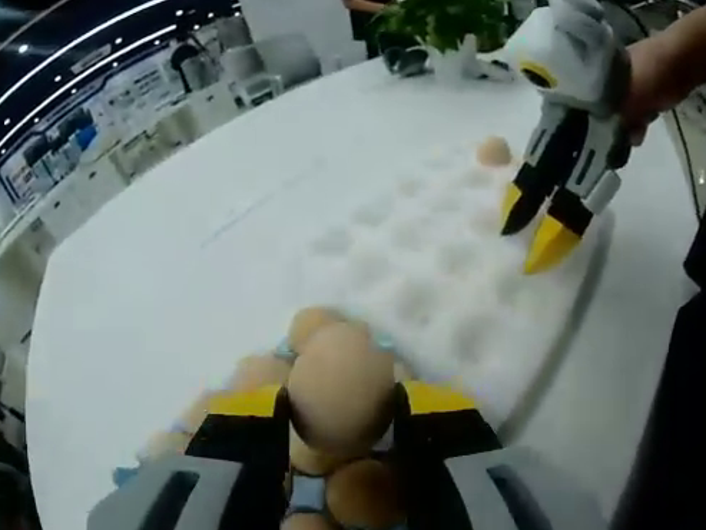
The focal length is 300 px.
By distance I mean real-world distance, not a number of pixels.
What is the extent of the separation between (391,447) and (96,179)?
2696 mm

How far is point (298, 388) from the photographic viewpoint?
0.099 meters

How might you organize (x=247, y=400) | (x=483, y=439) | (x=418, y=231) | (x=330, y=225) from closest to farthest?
(x=483, y=439) → (x=247, y=400) → (x=418, y=231) → (x=330, y=225)

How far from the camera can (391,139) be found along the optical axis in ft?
1.548

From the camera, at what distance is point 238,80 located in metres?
2.352

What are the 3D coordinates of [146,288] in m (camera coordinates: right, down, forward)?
(-0.279, 0.037, 0.345)

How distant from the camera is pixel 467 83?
2.108 feet

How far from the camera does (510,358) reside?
162mm

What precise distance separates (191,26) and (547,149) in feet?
18.760

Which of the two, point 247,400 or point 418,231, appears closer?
point 247,400

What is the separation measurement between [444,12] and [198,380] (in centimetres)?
82.8

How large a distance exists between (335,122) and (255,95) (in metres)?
2.249

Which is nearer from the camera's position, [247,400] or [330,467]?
[247,400]

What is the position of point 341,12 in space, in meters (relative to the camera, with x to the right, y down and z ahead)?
(-0.067, -2.325, 2.096)

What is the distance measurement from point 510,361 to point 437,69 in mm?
853

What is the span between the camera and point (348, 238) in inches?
10.83

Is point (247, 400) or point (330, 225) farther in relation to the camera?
point (330, 225)

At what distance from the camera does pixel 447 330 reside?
18.8 cm

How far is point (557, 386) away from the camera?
0.535ft

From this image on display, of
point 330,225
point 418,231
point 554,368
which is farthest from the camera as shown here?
point 330,225

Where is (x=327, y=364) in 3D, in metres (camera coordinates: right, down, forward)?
(-0.009, 0.035, 0.103)

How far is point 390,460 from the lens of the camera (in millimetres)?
129

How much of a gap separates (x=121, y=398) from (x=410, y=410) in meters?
0.307
